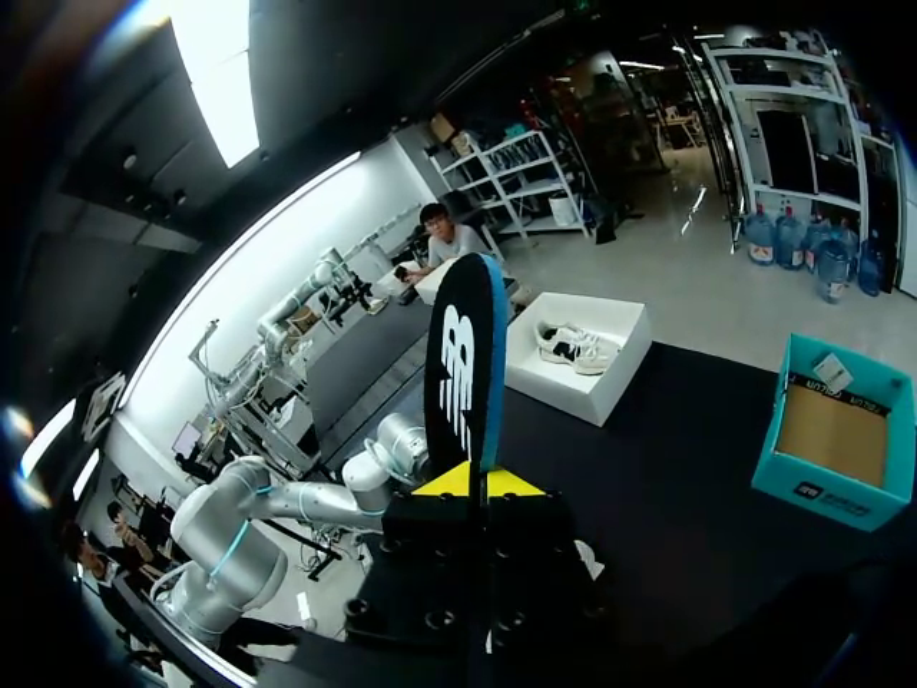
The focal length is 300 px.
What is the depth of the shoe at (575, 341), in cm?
84.5
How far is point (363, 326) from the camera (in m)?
2.253
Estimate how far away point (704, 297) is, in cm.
175.1
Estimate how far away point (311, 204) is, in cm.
362.2
